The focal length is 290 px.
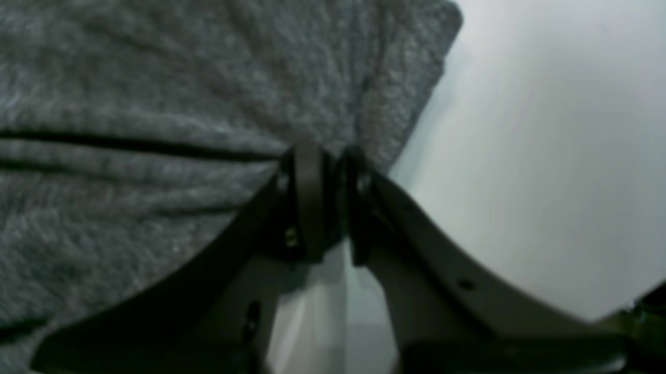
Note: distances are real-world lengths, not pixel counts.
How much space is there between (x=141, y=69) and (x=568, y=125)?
0.214m

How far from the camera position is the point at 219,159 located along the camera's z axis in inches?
4.44

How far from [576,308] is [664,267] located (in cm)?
9.0

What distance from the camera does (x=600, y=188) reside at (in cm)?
17.0

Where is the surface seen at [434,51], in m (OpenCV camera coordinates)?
(0.042, -0.056, 0.117)

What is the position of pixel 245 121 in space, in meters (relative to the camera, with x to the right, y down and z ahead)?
(-0.035, -0.026, 0.113)

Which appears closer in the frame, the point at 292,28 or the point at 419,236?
the point at 419,236

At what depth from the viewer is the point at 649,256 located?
0.185 metres

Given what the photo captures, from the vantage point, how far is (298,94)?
115 mm

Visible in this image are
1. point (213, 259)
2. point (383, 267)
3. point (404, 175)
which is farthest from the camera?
point (404, 175)

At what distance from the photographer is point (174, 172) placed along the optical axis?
0.109 metres

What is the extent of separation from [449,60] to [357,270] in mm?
109

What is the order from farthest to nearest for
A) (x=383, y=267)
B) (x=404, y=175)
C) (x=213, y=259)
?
(x=404, y=175) > (x=383, y=267) > (x=213, y=259)

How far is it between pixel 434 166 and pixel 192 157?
0.348 feet

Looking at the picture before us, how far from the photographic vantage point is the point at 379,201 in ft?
0.286

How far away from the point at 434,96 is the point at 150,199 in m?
0.129

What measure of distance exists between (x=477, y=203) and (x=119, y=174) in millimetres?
157

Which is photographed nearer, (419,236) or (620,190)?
(419,236)

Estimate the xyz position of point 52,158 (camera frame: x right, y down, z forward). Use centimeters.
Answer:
(-10.1, -1.1, 10.1)

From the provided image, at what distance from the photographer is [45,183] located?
0.335 ft

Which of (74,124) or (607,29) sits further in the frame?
(607,29)

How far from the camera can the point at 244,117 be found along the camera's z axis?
11.4 centimetres

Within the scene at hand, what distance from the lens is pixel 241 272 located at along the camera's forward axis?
0.062 meters
